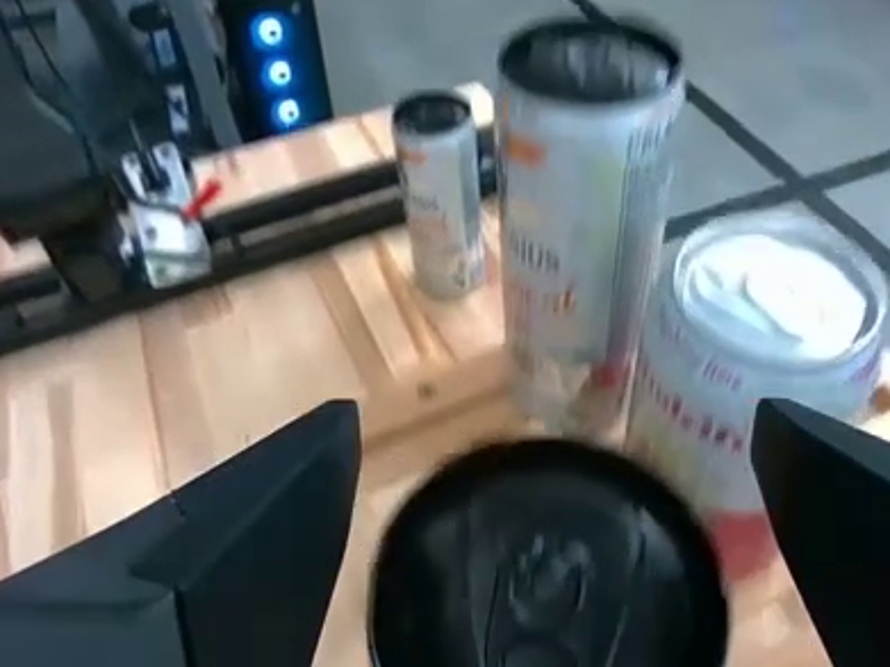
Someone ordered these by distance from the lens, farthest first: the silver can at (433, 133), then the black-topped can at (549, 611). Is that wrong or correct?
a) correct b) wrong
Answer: a
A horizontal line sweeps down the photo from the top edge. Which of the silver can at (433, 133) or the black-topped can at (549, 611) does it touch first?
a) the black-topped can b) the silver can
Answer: b
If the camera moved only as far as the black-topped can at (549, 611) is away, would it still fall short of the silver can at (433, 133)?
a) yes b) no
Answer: a
